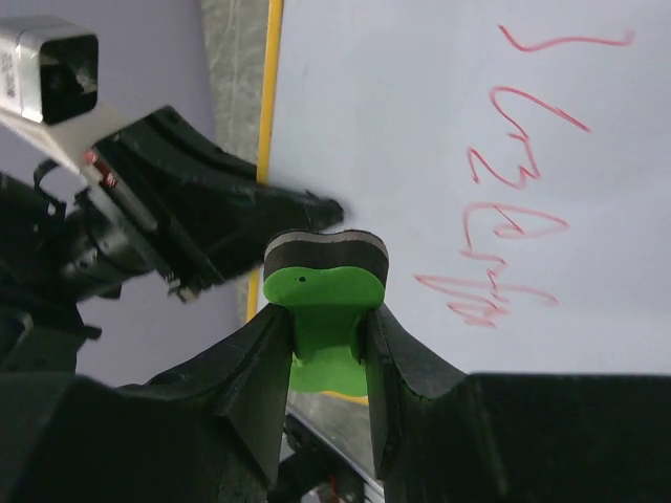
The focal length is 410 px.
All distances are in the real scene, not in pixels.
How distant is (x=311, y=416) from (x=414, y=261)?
20.89 inches

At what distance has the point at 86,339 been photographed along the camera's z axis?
27.3cm

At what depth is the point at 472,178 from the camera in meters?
0.22

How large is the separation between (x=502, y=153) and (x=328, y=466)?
1.980 ft

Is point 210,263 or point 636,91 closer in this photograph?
point 636,91

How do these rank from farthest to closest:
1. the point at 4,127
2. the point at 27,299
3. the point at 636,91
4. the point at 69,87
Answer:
the point at 4,127
the point at 27,299
the point at 69,87
the point at 636,91

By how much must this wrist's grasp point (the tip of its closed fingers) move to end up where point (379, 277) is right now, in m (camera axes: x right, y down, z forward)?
(0.015, -0.010, -0.030)

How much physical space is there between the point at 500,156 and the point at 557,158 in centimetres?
2.7

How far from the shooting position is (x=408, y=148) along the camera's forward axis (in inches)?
8.40

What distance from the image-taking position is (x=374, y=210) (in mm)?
234

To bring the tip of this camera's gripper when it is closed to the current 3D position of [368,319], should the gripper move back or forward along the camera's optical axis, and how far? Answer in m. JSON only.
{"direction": "back", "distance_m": 0.031}

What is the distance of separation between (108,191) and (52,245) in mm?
78

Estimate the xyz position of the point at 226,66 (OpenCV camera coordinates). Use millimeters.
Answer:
(-184, -287, 643)

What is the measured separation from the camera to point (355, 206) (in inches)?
9.20

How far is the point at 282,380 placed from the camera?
11.0cm

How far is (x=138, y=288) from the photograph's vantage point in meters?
0.72

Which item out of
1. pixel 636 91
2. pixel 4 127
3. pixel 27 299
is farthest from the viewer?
pixel 4 127

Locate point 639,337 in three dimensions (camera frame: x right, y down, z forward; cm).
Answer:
(17.5, 5.2, 24.1)

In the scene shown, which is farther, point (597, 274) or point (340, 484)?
point (340, 484)

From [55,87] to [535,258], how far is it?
0.866ft

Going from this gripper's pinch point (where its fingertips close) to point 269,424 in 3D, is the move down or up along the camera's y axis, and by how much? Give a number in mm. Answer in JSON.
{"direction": "down", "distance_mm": 21}

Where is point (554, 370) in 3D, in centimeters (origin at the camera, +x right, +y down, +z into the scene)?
(13.4, 7.7, 26.0)

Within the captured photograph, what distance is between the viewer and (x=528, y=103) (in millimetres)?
193

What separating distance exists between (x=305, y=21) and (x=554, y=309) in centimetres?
20.7

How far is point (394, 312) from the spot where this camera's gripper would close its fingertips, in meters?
0.13

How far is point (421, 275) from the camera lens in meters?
0.25

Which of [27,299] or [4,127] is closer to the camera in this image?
[27,299]
